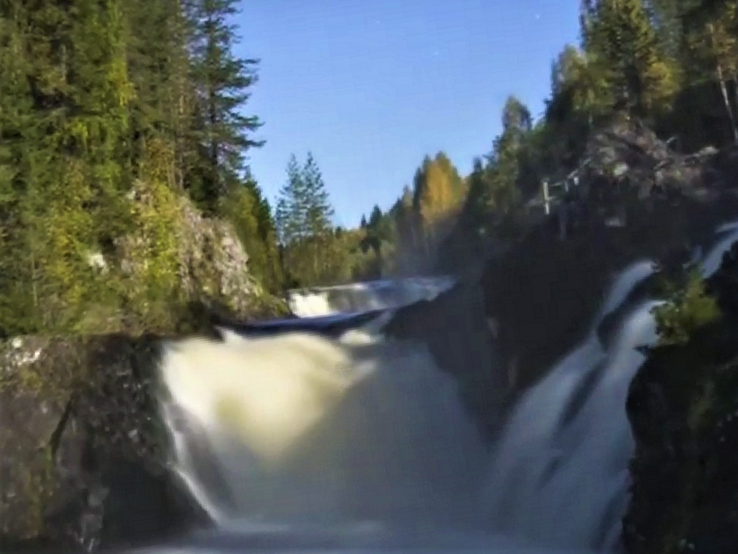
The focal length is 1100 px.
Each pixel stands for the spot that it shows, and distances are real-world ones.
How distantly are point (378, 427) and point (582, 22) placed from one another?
30787 millimetres

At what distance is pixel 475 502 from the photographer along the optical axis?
57.2 ft

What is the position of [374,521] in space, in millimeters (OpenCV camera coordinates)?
(84, 3927, 17688)

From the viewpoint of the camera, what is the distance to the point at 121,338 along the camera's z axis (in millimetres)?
21016

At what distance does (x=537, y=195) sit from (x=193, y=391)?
15452mm

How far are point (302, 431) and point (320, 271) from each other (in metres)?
47.1

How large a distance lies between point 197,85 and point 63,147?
37.4ft

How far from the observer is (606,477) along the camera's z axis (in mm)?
13672

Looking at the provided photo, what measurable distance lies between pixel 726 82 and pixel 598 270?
848 inches

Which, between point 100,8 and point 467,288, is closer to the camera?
point 467,288

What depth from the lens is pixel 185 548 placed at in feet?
55.8

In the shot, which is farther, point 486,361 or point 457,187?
point 457,187

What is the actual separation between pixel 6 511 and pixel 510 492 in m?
8.83

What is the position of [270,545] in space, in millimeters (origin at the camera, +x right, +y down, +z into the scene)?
(-1444, 3948, 16234)

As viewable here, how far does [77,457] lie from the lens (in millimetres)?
19375

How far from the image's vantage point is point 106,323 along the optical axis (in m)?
24.2

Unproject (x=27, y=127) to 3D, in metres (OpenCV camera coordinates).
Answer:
(-7.74, -3.39, 25.03)

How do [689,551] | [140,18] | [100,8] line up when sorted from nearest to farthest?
[689,551] → [100,8] → [140,18]

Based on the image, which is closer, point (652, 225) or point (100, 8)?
point (652, 225)

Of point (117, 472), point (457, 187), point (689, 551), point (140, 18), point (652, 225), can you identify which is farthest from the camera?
point (457, 187)

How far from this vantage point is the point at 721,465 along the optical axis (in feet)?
33.8

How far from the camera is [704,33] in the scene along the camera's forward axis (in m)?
38.7

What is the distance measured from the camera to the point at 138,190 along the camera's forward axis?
2933 centimetres
